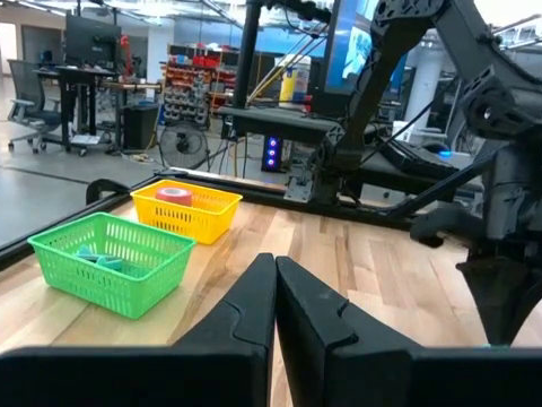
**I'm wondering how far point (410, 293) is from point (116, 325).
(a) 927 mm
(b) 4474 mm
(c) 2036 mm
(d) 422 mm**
(d)

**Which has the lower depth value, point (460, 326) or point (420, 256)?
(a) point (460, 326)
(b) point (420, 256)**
(a)

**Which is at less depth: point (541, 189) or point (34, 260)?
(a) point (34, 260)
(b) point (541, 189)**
(b)

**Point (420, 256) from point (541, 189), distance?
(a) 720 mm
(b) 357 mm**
(b)

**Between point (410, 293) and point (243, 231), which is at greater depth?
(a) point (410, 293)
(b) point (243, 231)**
(b)

